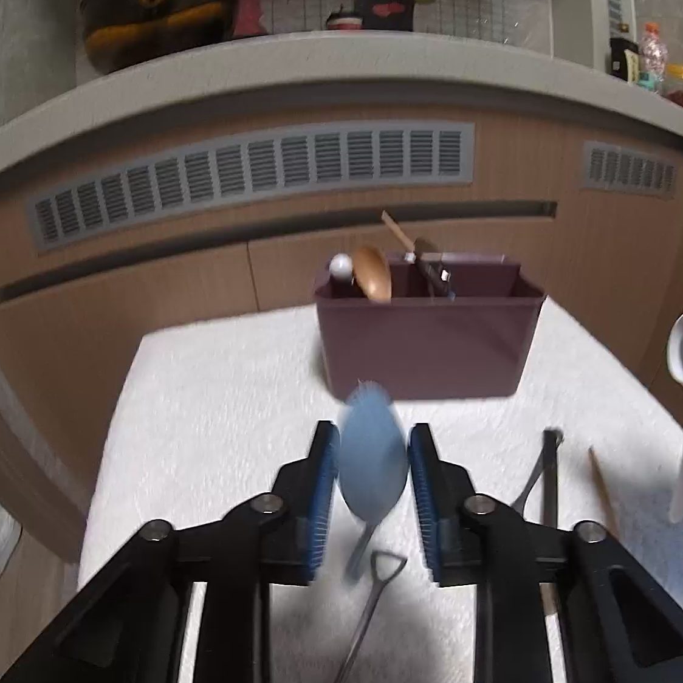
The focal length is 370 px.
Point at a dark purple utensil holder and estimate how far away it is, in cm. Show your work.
Location: (422, 346)
Edge pixels: (320, 331), (536, 323)
Apparent size = √((536 − 320)² + (331 − 323)²) = 216 px
True size ≈ 17.5 cm
Depth = focal length × true size ÷ apparent size = 370 × 17.5 ÷ 216 = 30.0 cm
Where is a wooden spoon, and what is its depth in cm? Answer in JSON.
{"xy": [370, 269], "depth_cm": 32.8}
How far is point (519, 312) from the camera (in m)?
0.277
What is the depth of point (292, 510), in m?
0.078
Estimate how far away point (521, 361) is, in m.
0.309
